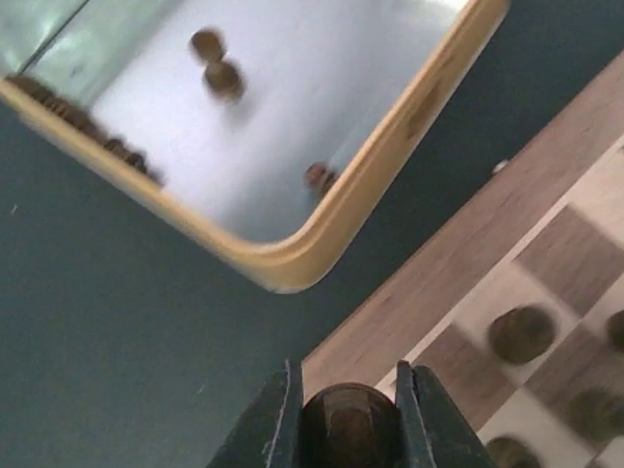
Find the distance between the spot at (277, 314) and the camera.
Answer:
About 22.1cm.
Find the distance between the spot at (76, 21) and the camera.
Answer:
About 27.3cm.
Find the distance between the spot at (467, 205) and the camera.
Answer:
About 20.0cm.
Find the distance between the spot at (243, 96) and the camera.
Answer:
About 25.1cm.
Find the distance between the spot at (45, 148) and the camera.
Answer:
About 25.8cm.
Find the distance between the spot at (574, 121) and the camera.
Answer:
About 20.4cm.
